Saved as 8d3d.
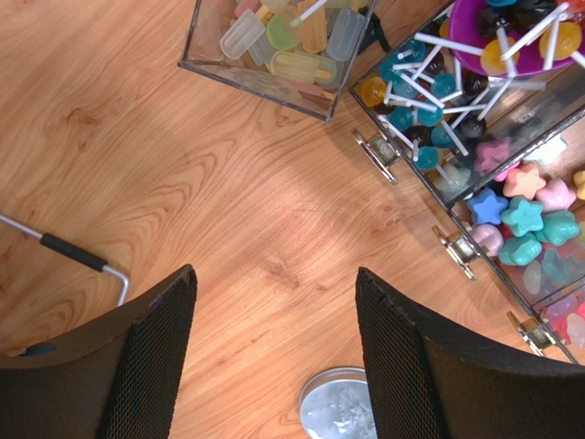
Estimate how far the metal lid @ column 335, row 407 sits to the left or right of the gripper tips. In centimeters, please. 5 centimeters right
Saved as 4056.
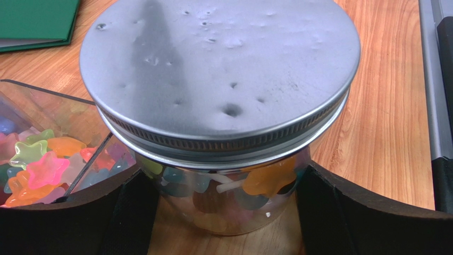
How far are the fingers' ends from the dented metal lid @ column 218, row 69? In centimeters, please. 10 centimeters
